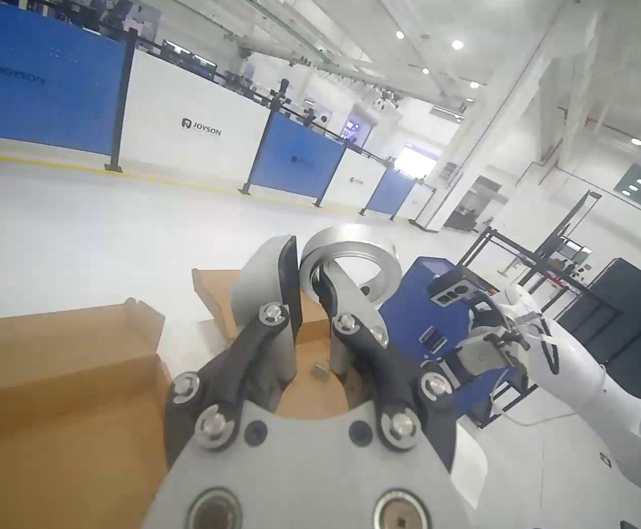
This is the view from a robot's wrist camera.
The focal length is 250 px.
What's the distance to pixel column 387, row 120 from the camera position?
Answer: 20.4 ft
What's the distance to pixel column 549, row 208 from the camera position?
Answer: 18.5 ft
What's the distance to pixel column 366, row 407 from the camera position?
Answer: 0.2 ft
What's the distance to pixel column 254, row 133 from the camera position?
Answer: 9.5 ft
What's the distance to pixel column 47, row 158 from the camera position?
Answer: 6.4 ft
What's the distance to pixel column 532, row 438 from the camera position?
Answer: 5.9 ft
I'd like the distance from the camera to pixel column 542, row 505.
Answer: 4.4 ft
